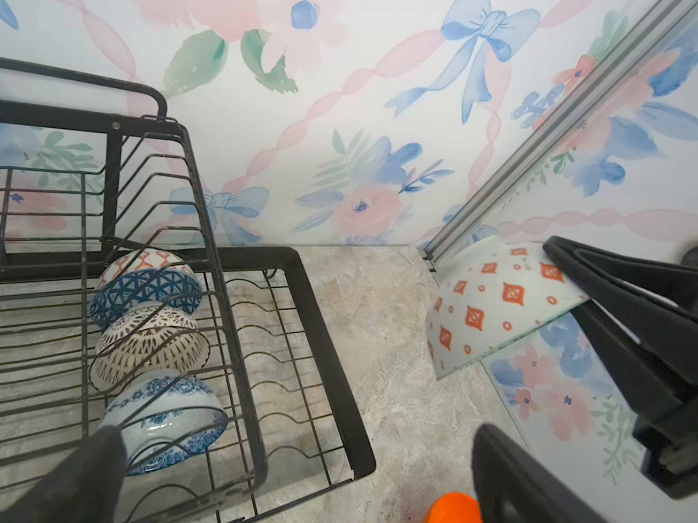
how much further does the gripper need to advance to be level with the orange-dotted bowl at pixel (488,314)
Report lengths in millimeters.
Around 90mm.
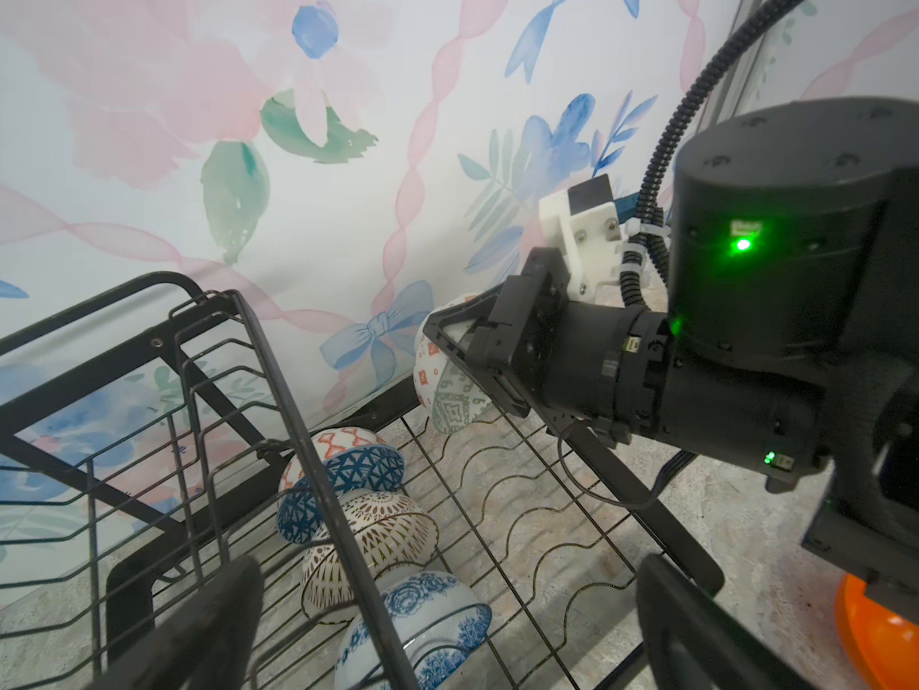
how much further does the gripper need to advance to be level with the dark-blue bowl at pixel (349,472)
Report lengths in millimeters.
Around 177mm.
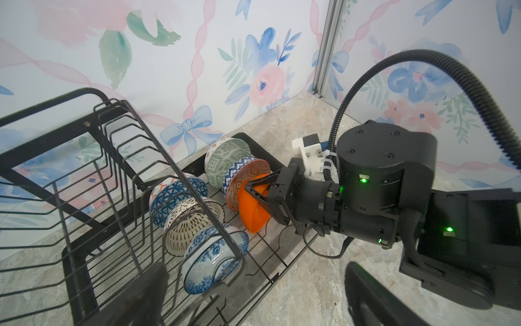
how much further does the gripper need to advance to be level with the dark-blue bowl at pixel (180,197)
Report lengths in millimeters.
Around 214mm.
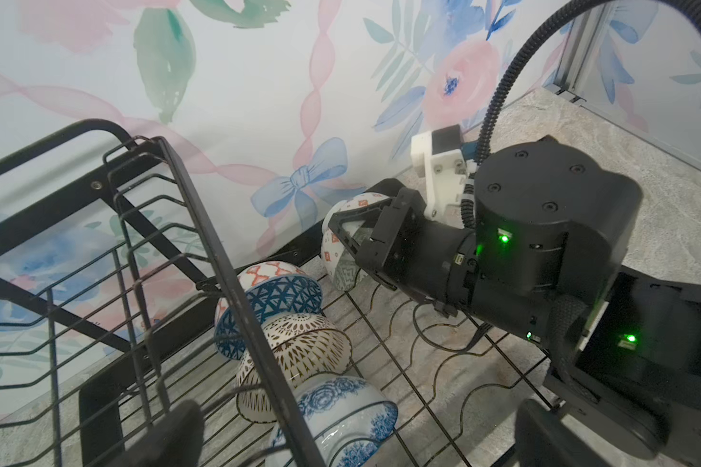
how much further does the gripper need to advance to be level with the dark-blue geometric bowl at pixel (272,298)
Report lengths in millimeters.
Around 184mm.
